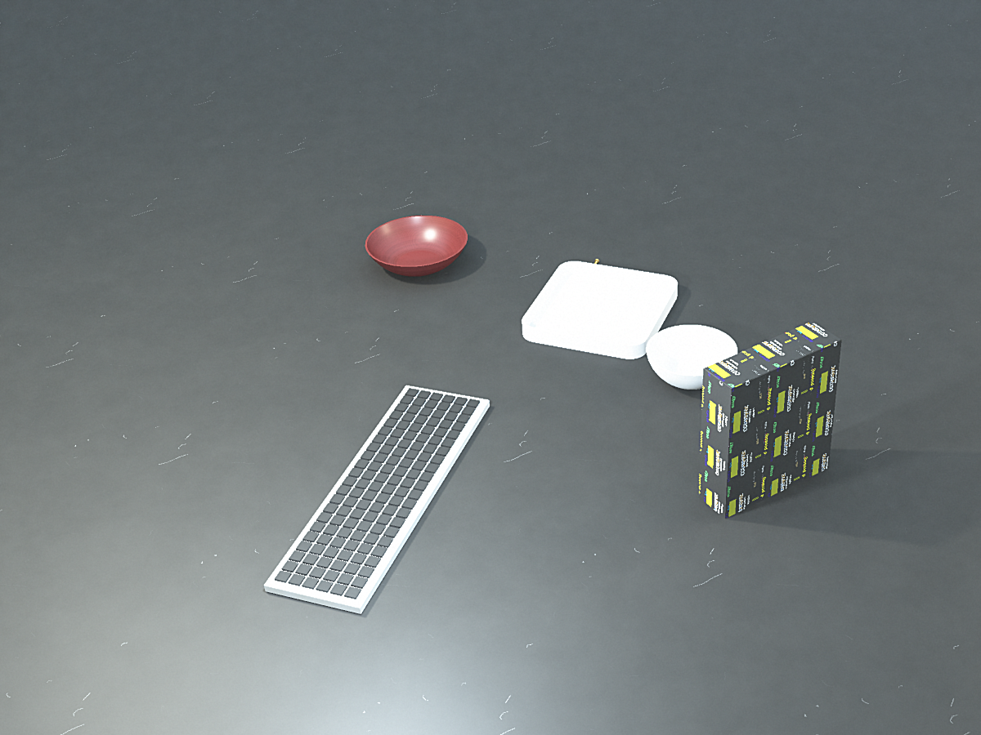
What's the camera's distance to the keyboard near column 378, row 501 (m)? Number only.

1.80

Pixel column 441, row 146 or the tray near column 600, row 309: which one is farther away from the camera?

pixel column 441, row 146

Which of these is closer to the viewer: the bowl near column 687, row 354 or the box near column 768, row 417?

box

